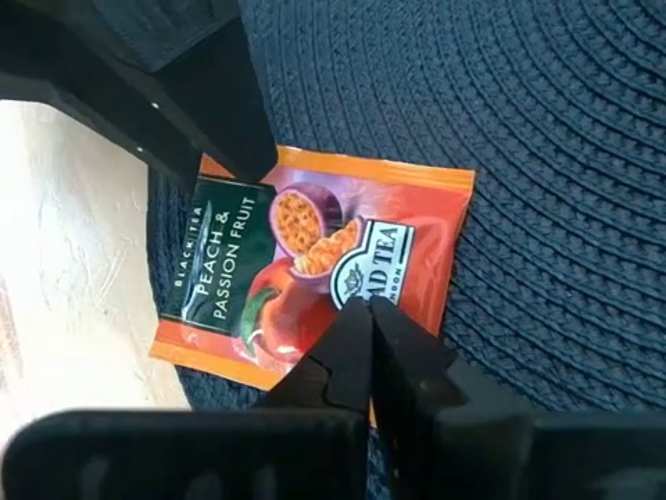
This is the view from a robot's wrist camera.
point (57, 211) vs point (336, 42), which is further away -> point (57, 211)
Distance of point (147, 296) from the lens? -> 137 millimetres
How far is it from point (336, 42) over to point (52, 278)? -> 123 millimetres
